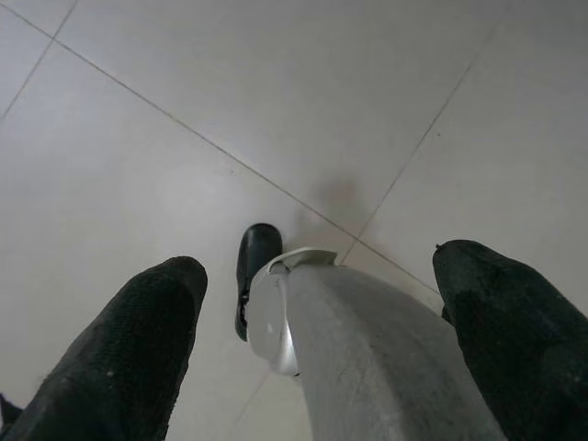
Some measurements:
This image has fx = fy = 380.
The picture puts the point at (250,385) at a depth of 24.5 inches.
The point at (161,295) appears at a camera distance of 3.1 inches.
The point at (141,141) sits 22.9 inches from the camera.
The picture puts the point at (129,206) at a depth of 23.1 inches.
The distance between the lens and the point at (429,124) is 24.1 inches.
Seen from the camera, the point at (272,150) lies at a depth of 23.5 inches.
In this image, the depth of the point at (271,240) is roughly 22.3 inches.
